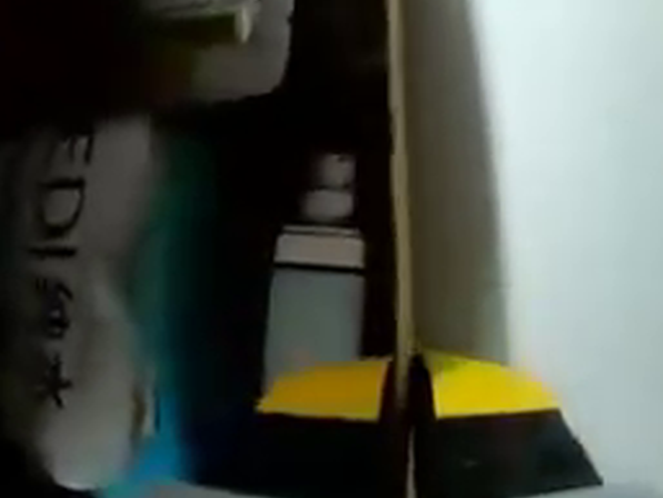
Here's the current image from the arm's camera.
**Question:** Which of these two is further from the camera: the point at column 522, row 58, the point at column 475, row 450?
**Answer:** Farther: the point at column 522, row 58

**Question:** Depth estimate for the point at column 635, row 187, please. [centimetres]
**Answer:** That's 17.2 cm.

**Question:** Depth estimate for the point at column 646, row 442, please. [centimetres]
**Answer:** Depth: 15.5 cm.

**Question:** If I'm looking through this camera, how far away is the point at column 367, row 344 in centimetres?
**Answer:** I'd estimate 14.8 cm.

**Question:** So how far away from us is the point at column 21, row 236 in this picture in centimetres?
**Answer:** It's about 13.6 cm away.

